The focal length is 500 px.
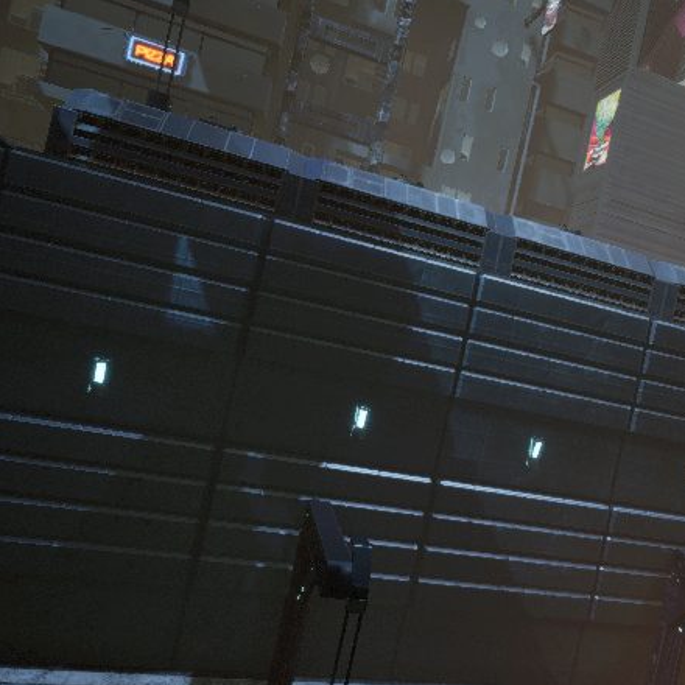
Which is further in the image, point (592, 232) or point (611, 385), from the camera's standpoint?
point (592, 232)

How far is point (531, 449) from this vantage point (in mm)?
14622

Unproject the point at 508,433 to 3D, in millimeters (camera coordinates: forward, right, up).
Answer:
(14529, 4955, -2693)

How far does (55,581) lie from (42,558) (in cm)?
76

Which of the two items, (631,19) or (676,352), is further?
(631,19)

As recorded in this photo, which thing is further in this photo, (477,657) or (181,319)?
(477,657)

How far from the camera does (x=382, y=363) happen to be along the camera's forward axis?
13.5 meters

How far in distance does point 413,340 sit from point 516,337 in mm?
3128

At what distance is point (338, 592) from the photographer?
9892 millimetres

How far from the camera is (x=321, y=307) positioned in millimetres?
13172

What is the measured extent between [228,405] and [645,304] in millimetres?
13260

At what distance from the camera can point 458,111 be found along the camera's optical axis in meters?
26.5

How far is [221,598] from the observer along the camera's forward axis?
1335 centimetres

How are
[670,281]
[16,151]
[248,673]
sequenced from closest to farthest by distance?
[16,151] → [248,673] → [670,281]

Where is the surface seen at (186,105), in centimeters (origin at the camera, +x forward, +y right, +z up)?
(2168, -663, 1019)

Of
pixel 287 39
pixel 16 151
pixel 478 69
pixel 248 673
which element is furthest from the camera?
pixel 478 69

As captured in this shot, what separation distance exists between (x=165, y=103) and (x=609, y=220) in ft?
76.7

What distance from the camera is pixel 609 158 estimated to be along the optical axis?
26.4 meters

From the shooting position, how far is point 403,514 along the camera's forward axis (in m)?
13.9

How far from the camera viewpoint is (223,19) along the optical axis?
70.2ft

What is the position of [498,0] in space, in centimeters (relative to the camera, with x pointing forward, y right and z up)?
(2654, 863, 1871)

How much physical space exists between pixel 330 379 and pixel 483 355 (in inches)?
174

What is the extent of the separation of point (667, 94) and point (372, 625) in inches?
1221
